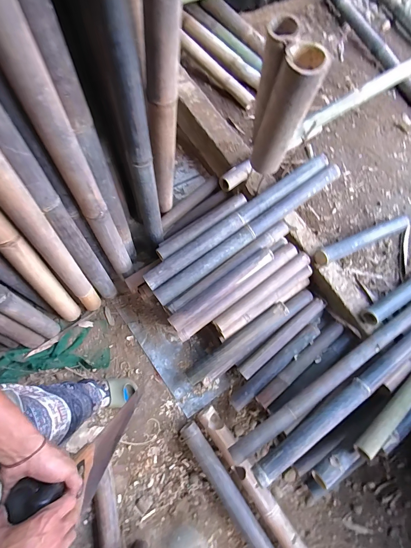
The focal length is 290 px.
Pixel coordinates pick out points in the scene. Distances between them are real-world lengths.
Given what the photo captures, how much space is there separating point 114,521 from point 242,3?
2.305m

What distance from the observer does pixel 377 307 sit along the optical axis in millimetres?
1145

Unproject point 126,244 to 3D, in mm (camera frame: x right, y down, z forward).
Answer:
(-327, -122, 1211)

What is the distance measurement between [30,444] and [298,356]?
1042 millimetres

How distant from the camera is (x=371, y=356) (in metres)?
1.107

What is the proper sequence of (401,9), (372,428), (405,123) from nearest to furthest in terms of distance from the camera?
(372,428) → (405,123) → (401,9)

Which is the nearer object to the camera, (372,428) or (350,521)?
(372,428)

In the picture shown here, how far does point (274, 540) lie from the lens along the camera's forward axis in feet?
3.567

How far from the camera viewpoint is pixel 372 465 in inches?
47.10

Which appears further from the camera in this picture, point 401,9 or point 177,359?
point 401,9

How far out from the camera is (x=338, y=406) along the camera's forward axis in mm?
987

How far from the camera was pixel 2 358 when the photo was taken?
1137 millimetres

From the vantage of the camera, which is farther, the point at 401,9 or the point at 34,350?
the point at 401,9

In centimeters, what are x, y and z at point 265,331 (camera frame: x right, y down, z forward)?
(24.5, 23.6, 119.3)

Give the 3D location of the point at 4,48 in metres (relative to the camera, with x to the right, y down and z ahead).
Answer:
(-0.357, -0.400, 0.518)

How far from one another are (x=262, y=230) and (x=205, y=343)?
55.3 cm

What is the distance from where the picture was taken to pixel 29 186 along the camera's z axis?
0.722m

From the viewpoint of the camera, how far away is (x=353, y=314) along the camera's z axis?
1205mm

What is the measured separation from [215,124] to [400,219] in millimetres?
962

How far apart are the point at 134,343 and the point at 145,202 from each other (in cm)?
61.6

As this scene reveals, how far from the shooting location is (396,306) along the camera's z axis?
1163 millimetres

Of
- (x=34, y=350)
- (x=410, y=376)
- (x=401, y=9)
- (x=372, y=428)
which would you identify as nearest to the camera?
(x=372, y=428)

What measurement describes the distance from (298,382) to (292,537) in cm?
53.7
